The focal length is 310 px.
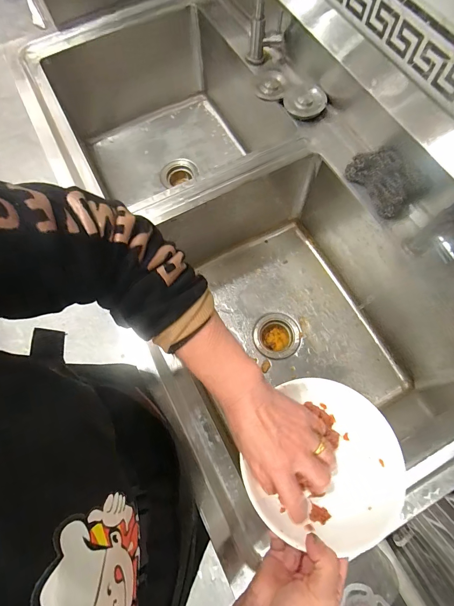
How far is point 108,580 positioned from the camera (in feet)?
0.54

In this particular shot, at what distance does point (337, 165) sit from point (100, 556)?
26.25 inches

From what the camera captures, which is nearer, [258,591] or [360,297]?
[258,591]

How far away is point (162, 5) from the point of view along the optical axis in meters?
0.77

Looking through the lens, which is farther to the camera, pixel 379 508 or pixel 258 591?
pixel 379 508

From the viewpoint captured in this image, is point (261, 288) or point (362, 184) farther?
point (261, 288)

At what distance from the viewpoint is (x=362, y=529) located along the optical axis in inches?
12.61

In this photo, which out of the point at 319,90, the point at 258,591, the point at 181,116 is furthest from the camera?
the point at 181,116

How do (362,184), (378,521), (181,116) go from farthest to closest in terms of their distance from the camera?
(181,116) > (362,184) > (378,521)

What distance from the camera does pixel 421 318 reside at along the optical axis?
0.58m

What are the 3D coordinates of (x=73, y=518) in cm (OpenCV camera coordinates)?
(-8.0, 11.3, 16.2)

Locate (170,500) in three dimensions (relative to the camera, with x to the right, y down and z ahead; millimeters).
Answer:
(-55, 193, 302)

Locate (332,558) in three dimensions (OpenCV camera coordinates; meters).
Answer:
(0.099, 0.239, 0.289)

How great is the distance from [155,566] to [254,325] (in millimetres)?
534

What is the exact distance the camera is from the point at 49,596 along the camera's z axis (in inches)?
5.39

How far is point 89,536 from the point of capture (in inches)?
6.49

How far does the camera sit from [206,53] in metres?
0.88

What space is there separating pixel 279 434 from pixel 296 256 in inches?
22.47

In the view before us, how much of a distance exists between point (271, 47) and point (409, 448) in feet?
2.64

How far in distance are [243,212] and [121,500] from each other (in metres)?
0.59

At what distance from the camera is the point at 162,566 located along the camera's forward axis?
0.27 metres

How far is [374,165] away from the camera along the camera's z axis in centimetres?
54.9

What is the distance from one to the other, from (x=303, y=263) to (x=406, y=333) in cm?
28.8
